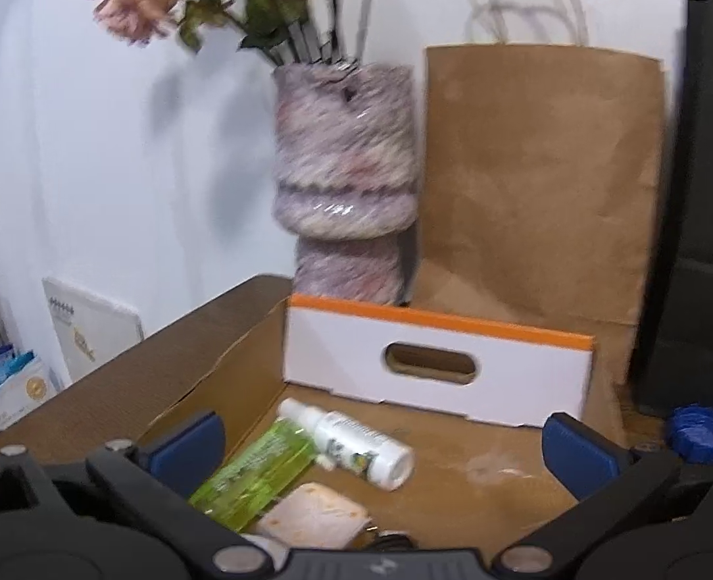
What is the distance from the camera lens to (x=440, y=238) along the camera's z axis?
1.463ft

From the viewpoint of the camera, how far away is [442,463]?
0.301 meters

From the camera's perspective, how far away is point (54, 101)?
0.789 metres

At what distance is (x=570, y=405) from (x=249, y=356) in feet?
0.739

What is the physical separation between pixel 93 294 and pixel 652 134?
3.301 feet

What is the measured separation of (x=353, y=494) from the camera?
0.916ft

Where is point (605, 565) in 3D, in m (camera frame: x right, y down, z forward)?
(0.031, 0.035, 0.049)

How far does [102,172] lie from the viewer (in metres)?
0.770

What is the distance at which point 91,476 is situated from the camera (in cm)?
7.8

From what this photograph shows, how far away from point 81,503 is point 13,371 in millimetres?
1490

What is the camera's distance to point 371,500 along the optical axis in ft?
0.897

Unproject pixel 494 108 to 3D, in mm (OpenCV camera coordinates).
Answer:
(114, -153, 379)

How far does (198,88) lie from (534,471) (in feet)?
1.974

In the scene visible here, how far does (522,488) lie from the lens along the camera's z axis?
274mm

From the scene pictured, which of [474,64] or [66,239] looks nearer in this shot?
[474,64]

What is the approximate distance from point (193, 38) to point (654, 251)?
17.01 inches

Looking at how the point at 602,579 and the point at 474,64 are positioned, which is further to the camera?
the point at 474,64

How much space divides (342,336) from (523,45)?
0.912 feet

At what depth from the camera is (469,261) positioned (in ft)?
1.412

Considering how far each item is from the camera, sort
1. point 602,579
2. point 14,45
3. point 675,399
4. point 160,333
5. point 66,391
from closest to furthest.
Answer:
point 602,579 → point 675,399 → point 66,391 → point 160,333 → point 14,45

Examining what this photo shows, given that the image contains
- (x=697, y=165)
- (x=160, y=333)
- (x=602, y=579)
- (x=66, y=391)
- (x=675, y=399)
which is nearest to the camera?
(x=602, y=579)

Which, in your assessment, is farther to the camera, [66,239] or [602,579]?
[66,239]

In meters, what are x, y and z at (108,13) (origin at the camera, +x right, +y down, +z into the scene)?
(-0.205, -0.224, 0.315)
